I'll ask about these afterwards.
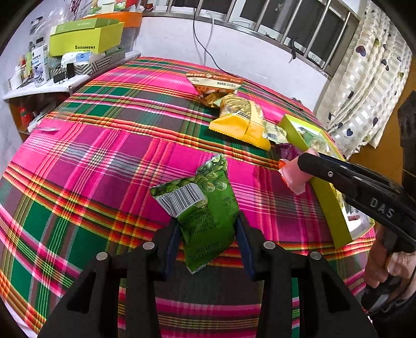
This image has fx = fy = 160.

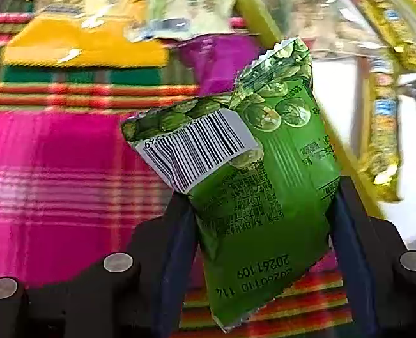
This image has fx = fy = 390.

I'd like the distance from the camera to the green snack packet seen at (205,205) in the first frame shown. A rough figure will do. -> 10 cm or so.
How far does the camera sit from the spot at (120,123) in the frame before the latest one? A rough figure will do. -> It's about 20 cm away.
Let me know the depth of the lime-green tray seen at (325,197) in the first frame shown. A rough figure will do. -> Around 19 cm.
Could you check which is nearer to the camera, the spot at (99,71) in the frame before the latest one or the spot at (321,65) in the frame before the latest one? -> The spot at (99,71) in the frame before the latest one, I think.
